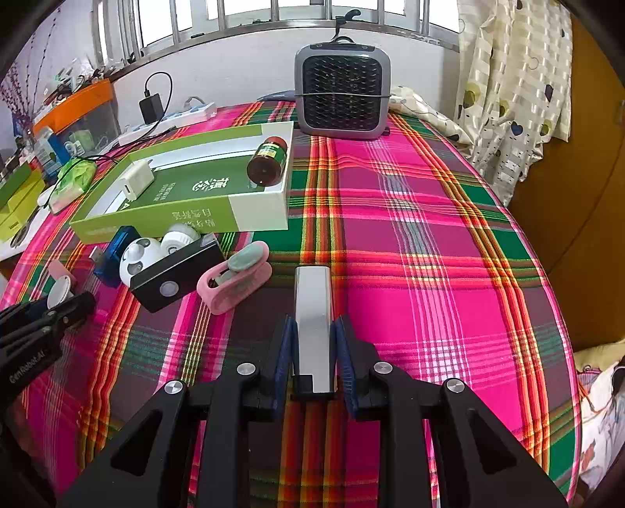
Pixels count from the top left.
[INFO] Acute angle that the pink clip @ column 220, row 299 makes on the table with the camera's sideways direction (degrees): 40
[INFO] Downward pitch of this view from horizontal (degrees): 49
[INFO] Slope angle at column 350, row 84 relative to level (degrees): 85
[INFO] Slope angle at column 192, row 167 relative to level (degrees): 3
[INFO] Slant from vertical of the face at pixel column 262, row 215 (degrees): 0
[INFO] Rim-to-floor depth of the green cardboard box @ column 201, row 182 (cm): 3.2
